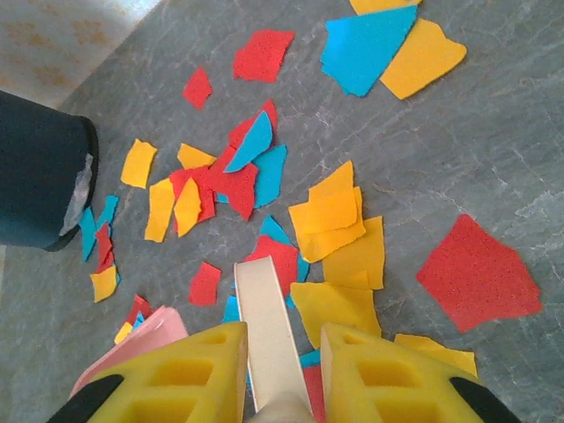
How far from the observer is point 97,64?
0.583 meters

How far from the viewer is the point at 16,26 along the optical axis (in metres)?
0.511

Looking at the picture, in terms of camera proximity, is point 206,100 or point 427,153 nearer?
point 427,153

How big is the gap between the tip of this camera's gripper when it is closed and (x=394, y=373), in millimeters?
31

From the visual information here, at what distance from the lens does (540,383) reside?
17.9cm

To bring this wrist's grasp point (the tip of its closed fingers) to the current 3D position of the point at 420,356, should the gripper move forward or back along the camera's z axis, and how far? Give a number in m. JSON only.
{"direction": "back", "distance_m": 0.021}

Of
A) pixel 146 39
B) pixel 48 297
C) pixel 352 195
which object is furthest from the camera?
pixel 48 297

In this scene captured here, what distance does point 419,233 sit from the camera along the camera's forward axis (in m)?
0.228

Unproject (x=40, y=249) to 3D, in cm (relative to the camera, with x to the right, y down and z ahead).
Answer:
(-42.8, 7.2, 59.5)

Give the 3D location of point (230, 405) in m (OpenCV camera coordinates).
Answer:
(-0.011, 0.040, 0.069)

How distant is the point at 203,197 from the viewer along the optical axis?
358 millimetres

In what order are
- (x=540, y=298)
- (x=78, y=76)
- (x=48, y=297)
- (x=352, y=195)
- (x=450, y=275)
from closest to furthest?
(x=540, y=298) → (x=450, y=275) → (x=352, y=195) → (x=48, y=297) → (x=78, y=76)

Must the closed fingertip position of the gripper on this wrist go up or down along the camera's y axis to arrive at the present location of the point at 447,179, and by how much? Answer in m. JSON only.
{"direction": "up", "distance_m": 0.054}

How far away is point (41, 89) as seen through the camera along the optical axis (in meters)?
0.636

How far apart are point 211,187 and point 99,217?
0.239 m

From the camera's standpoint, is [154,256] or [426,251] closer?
[426,251]

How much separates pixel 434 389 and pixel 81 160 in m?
0.560

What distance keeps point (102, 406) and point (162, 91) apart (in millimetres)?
452

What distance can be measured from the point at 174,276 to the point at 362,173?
0.754 feet

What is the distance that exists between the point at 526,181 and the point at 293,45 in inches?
8.99

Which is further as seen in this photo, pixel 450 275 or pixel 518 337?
pixel 450 275

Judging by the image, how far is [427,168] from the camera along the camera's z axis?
232mm

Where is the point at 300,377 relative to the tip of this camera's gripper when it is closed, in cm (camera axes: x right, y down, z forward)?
(0.6, 3.8, 5.6)

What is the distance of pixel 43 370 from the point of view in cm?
51.2

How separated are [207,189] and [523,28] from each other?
285mm

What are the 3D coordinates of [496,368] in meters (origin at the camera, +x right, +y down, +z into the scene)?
(0.118, 0.090, 0.191)

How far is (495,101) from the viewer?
0.214m
